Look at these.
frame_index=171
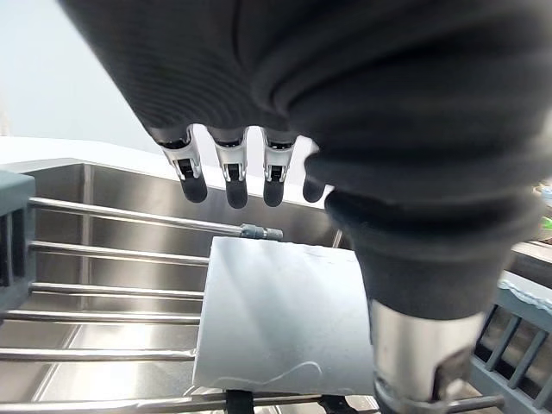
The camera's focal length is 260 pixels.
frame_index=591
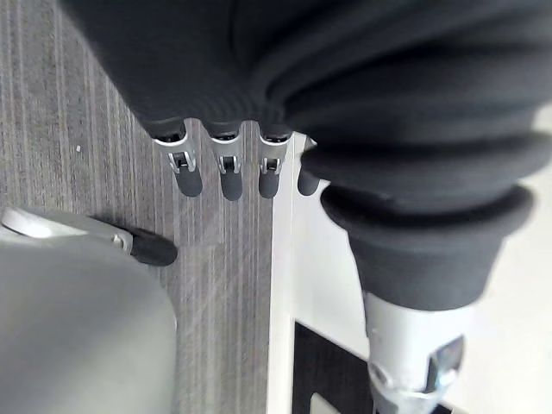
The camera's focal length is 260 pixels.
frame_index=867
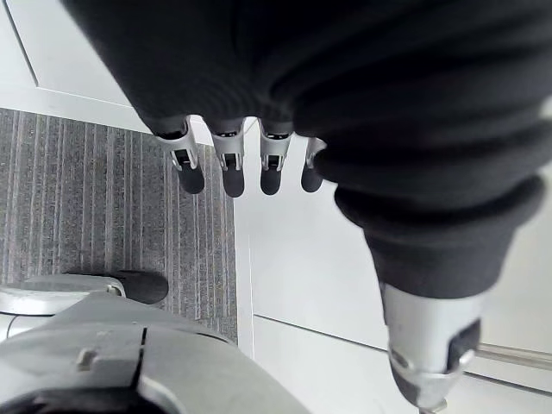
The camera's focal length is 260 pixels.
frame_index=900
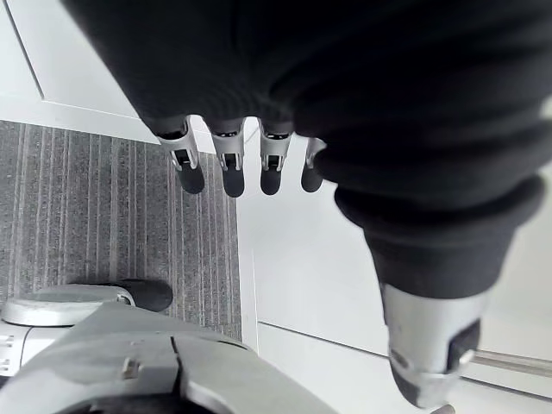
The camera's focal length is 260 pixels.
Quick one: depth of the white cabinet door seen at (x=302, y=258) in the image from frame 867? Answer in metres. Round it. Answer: roughly 0.45 m
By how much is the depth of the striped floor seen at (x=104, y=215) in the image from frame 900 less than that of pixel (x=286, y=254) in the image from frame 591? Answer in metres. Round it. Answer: 0.30 m
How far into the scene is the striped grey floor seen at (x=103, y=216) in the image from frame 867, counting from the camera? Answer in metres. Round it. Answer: roughly 0.49 m
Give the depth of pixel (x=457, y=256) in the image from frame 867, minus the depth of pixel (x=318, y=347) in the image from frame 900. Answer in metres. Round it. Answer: -0.36 m
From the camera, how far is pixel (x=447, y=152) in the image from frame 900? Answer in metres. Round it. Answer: roughly 0.05 m
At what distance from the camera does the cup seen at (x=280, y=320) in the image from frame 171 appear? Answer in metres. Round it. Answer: roughly 0.10 m
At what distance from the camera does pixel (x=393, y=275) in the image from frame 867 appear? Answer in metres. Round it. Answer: roughly 0.07 m
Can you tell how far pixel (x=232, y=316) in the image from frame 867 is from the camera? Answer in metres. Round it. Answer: roughly 0.57 m
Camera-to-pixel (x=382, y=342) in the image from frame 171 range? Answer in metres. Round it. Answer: roughly 0.07 m
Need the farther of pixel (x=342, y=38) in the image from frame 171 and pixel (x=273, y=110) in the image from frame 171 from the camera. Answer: pixel (x=273, y=110) in the image from frame 171
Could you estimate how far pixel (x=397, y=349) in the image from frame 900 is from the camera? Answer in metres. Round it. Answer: roughly 0.08 m
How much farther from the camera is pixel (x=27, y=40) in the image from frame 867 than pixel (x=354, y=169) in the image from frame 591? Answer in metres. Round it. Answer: 0.34 m
